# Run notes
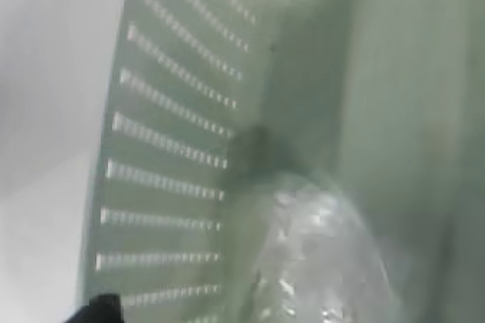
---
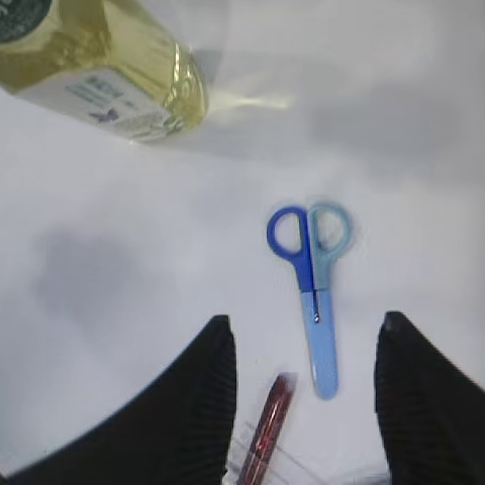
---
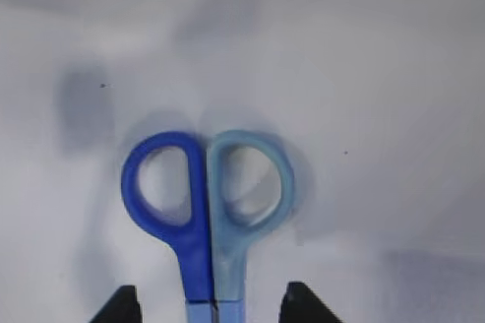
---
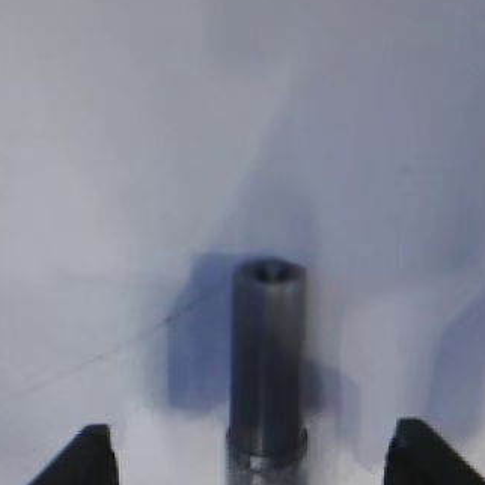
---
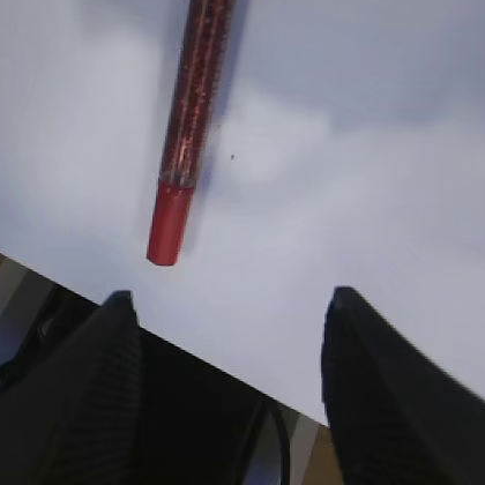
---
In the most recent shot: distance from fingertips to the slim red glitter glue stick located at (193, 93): 9 cm
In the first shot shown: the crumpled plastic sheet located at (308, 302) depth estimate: 24 cm
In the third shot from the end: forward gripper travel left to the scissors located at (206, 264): 3 cm
